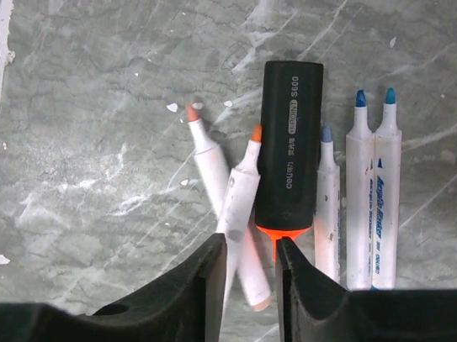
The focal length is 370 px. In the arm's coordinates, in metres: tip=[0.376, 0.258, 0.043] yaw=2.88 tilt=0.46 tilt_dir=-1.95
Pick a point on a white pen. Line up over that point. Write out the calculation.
White pen: at (388, 134)
Where the gripper would land: (250, 224)
Offset right in the image ≈ 0.061 m
Offset up in the image ≈ 0.038 m
Image right, in the arm's axes = (cos(yaw), sin(yaw)) = (cos(2.88), sin(2.88)) = (-0.966, 0.259)
Image up, in the arm's axes = (-sin(yaw), cos(yaw)) = (-0.259, -0.966)
Move = offset right × image right + offset up × image up = 0.061 × (-0.966, 0.259) + 0.038 × (-0.259, -0.966) = (-0.069, -0.021) m
New position = tip + move = (0.376, 0.258) + (-0.069, -0.021) = (0.307, 0.237) m
Distance to move = √((-0.069)² + (-0.021)²) = 0.072 m
Lined up before moving (within 0.02 m)? 0.072 ≥ 0.02, so no
